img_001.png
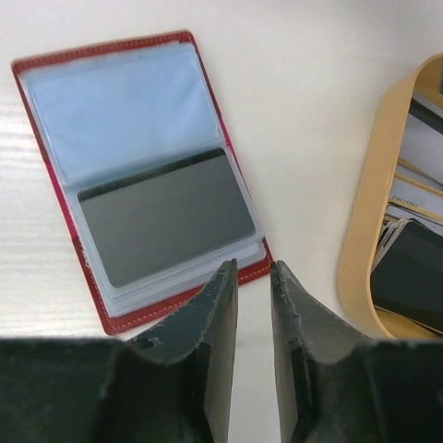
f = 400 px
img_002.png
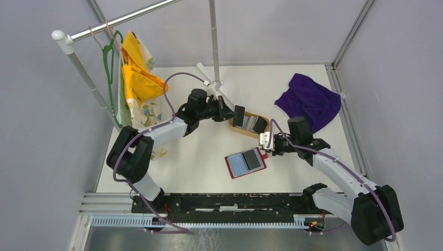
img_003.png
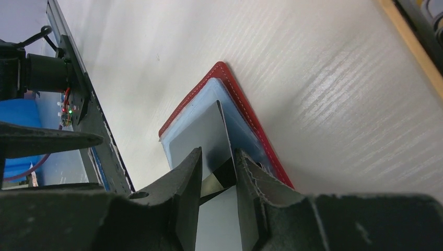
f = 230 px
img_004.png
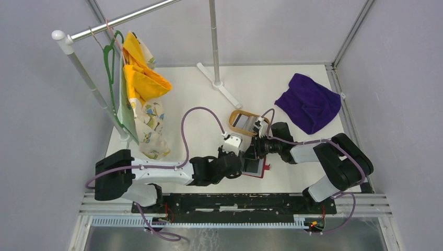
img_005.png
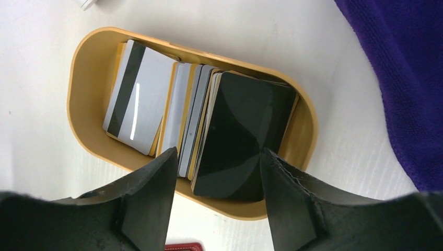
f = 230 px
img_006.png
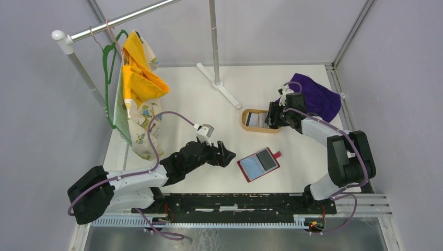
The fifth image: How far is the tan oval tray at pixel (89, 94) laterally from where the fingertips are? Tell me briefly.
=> 110mm left, roughly.
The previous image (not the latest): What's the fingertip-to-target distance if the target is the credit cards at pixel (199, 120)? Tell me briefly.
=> approx 28mm
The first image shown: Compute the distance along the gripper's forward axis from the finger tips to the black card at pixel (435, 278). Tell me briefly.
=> Looks like 41mm.
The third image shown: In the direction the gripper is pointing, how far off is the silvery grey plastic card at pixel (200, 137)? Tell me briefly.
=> 21mm from the fingertips.
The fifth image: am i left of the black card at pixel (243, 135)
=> Yes
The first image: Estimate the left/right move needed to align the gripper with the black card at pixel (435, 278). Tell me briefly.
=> Looks like 106mm right.
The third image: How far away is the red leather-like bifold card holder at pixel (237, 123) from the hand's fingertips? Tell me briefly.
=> roughly 23mm
